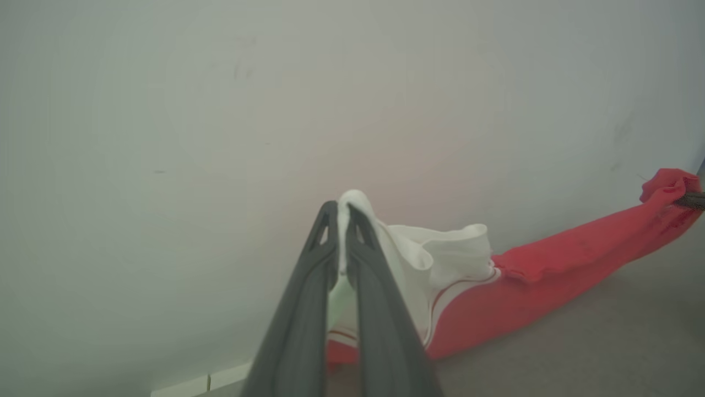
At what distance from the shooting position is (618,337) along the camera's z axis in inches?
9.66

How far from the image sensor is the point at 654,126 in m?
0.48

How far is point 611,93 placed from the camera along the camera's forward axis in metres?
0.42

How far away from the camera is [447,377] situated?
0.23 m

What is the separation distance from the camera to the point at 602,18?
1.188ft

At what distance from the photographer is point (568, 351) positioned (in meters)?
0.24

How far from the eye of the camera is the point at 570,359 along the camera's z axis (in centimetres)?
23.2

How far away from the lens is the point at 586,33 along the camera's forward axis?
1.195 ft

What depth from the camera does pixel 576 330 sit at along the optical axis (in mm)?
259
